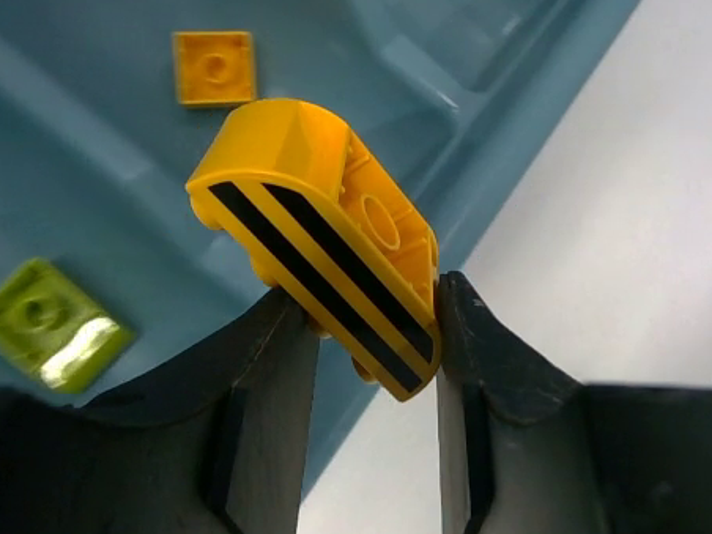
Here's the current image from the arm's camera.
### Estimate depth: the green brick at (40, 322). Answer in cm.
Roughly 23.2 cm from the viewpoint.

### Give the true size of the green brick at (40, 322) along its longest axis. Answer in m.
around 0.048 m

